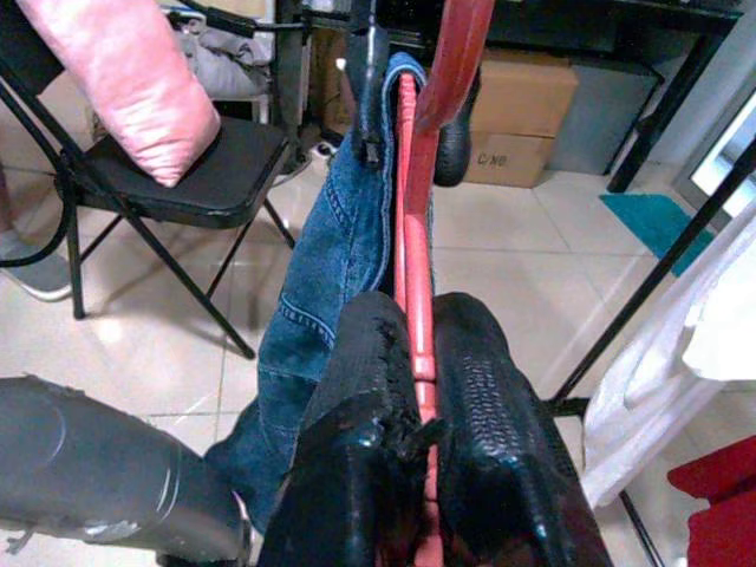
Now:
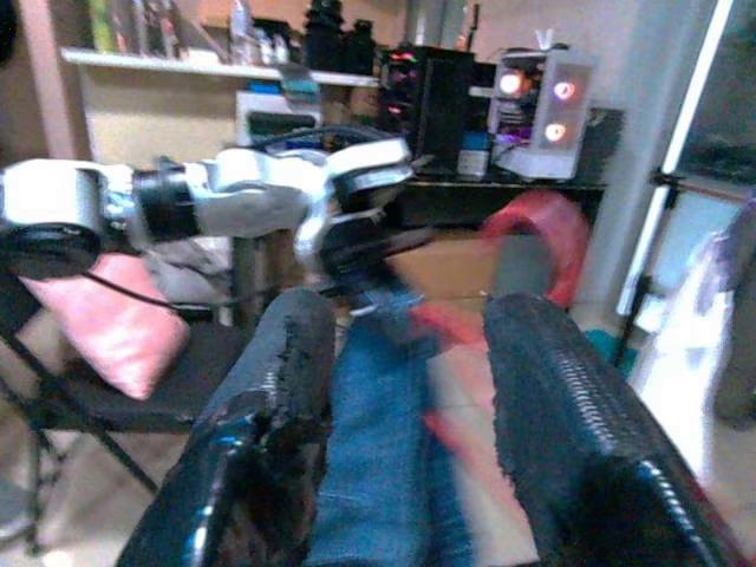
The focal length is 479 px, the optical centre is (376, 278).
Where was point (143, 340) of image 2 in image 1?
[172, 124]
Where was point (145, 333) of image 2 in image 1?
[175, 117]
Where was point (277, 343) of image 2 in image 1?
on the gripper
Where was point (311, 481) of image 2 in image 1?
on the gripper
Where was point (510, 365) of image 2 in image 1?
on the gripper
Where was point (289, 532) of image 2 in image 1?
on the gripper
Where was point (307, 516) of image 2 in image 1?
on the gripper
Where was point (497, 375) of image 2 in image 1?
on the gripper
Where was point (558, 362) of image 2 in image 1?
on the gripper
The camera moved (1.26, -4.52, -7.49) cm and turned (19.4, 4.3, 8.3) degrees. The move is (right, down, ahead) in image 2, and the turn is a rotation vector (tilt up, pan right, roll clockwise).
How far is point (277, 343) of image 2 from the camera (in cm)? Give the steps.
Same point in image 1: it moves with the camera, so can't triangulate
Depth ≈ 7.3 cm
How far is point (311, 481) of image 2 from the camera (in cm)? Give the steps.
Same point in image 1: it moves with the camera, so can't triangulate
Depth ≈ 6.9 cm
